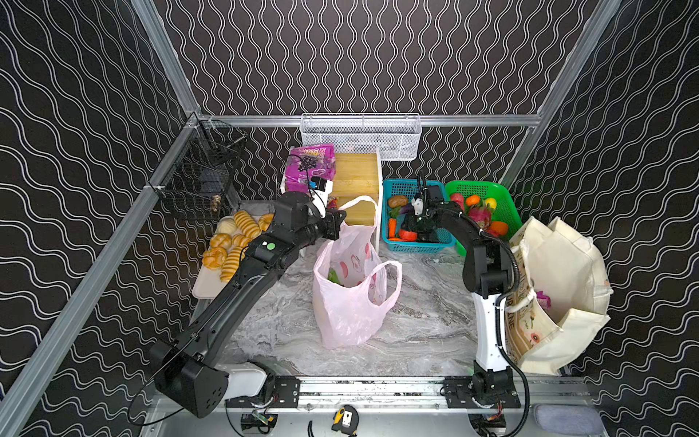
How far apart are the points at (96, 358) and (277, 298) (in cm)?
46.2
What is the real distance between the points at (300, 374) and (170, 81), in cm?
96.5
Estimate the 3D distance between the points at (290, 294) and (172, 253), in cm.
39.0
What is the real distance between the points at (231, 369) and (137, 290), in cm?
36.9
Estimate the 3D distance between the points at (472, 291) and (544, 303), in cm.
31.5
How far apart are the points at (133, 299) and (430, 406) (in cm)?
83.9
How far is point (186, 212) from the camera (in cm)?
91.1
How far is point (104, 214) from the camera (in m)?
0.61
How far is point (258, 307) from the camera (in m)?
0.92
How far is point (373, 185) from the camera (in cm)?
81.0
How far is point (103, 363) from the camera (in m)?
0.60
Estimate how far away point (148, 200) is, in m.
0.69
